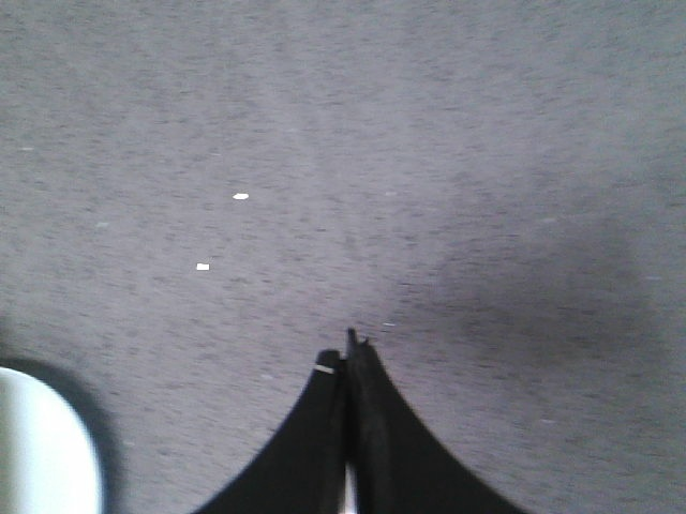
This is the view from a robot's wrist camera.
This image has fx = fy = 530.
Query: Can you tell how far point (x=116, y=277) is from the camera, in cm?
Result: Somewhere near 36.7 centimeters.
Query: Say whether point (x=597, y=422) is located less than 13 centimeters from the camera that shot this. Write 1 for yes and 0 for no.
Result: 0
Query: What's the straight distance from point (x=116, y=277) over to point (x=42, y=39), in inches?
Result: Looks like 8.7 inches.
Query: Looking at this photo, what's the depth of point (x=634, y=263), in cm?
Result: Estimated at 33.2 centimeters.
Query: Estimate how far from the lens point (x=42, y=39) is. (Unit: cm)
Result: 43.4 centimeters.
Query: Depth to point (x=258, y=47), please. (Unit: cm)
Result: Maybe 40.9 centimeters.
